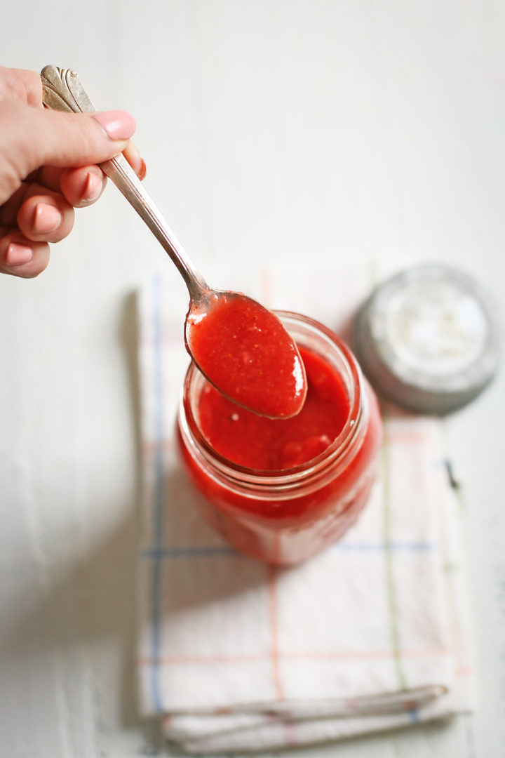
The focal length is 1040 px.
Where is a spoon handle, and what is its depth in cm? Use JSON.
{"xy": [120, 173], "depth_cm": 41.7}
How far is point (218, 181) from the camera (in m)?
0.56
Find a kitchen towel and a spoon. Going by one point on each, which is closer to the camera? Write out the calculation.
Kitchen towel: pixel (315, 608), depth ≈ 48.1 cm
Spoon: pixel (210, 314), depth ≈ 41.4 cm
Comparison: 41.4 < 48.1
Closer to the camera: spoon
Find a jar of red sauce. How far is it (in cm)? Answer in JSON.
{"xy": [300, 460], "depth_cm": 41.5}
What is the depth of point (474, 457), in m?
0.51
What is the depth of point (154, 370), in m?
0.51
